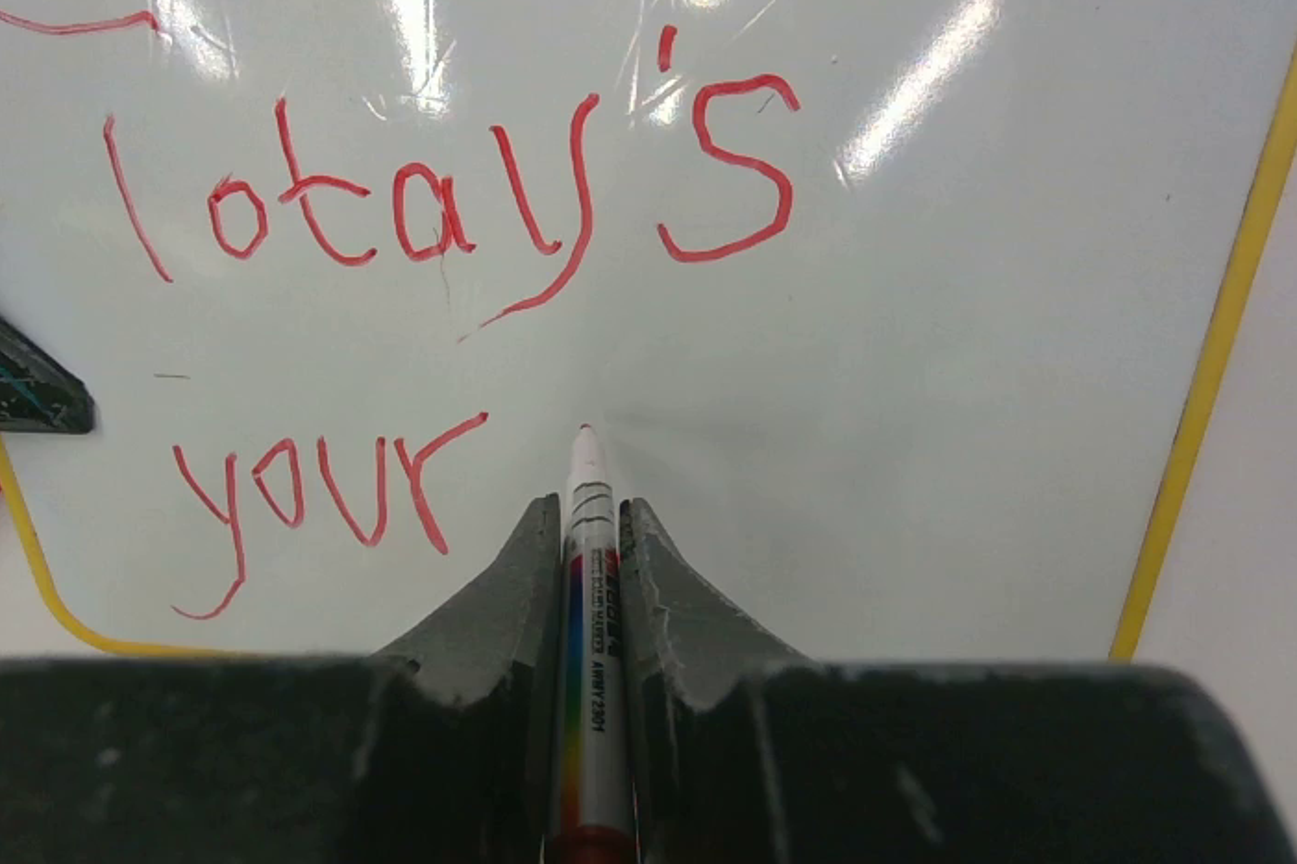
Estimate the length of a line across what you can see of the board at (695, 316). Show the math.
True span ≈ 32.7 cm
Edges: (8, 316), (1209, 316)
Apparent span = 1209 − 8 = 1201 px
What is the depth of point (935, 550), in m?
0.226
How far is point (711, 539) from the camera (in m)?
0.234
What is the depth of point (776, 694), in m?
0.033
